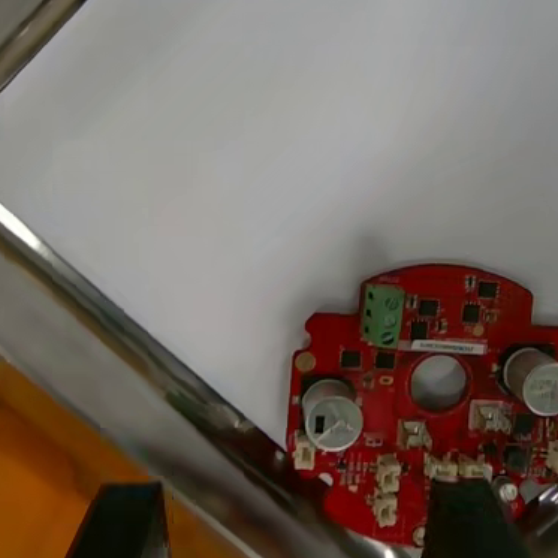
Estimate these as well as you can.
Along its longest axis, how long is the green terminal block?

0.7 in.

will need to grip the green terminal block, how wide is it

0.5 in.

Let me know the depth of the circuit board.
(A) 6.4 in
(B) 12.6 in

A

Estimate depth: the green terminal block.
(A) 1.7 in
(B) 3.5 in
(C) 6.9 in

C

